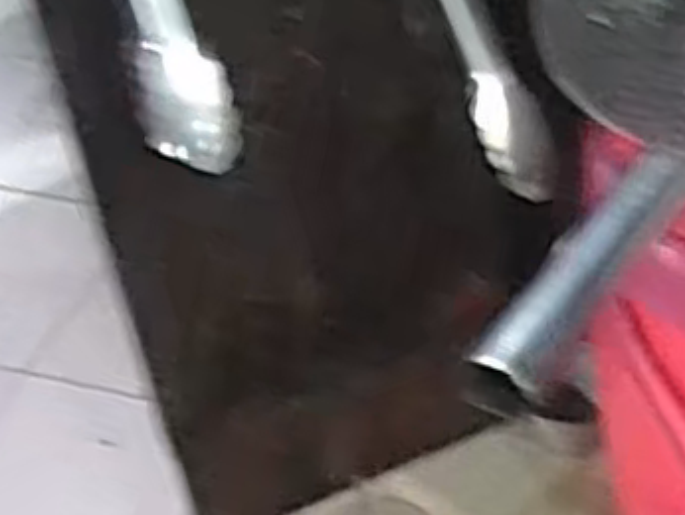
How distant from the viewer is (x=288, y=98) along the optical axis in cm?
86.2

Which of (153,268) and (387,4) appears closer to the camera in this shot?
(387,4)

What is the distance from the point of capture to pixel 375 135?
0.899m

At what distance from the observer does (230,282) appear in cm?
94.8

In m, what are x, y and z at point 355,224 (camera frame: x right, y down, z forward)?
(0.010, -0.024, 0.946)

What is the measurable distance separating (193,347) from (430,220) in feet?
0.667

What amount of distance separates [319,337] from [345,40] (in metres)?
0.262

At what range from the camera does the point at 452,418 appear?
3.664ft

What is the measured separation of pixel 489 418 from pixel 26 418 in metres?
1.232

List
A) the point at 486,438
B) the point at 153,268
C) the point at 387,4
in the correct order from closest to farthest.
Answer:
the point at 387,4
the point at 153,268
the point at 486,438

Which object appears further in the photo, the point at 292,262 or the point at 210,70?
the point at 292,262

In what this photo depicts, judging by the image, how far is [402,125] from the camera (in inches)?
35.41

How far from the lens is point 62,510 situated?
6.536 ft

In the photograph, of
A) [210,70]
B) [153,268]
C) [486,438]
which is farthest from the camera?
[486,438]

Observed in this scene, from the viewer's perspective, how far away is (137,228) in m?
0.904

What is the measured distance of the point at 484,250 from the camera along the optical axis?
988 millimetres

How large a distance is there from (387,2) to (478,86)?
0.469 ft

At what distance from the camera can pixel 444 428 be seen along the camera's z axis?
1118 mm

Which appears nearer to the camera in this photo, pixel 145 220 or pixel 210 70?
pixel 210 70

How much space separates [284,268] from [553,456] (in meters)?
0.317

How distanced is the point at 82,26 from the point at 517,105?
0.262 metres

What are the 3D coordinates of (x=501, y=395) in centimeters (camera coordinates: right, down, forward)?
(6.8, 5.8, 52.9)

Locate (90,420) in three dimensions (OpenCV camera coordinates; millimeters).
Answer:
(-405, 265, 2087)
